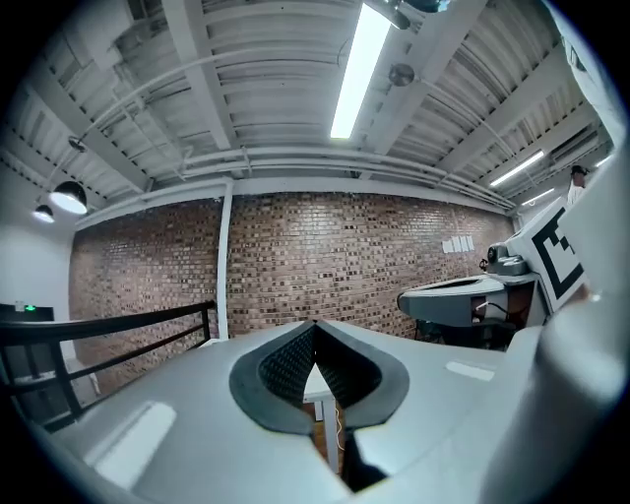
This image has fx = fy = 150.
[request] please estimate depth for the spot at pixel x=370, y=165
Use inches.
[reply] 69.8 inches.
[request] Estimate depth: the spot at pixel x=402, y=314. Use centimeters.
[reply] 178.2 centimeters.
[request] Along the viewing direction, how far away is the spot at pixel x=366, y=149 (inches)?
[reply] 69.8 inches.
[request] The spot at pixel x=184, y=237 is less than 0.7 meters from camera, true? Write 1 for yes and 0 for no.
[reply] 0
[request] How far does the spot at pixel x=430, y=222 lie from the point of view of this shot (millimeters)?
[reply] 2186 millimeters.
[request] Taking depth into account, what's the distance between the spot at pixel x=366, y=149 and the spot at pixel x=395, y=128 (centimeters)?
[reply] 56.1 centimeters.
